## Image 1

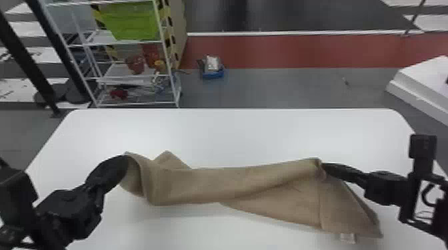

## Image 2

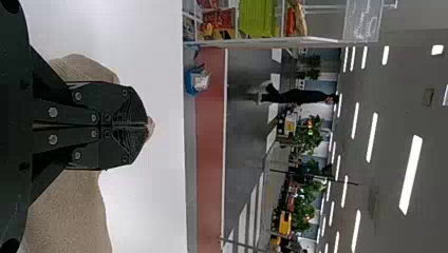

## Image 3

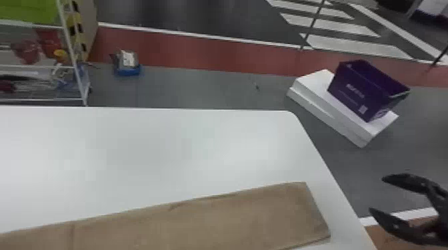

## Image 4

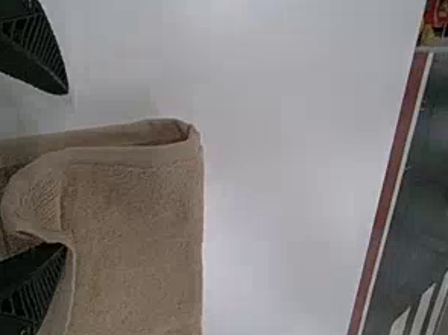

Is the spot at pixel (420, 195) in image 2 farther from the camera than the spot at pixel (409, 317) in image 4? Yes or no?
No
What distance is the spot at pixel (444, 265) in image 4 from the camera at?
5.15 m
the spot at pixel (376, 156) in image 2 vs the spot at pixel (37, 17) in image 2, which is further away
The spot at pixel (376, 156) in image 2
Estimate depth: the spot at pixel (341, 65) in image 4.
0.40 m
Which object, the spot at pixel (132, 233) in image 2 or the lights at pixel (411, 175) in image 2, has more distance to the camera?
The lights at pixel (411, 175) in image 2
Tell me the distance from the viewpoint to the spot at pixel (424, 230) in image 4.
3.96 m
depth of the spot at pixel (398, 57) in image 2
4.60 m
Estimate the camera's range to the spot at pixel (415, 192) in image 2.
3.31 m
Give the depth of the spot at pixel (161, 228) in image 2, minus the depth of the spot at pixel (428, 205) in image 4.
-3.25 m
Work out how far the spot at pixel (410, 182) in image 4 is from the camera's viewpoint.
3.22 m
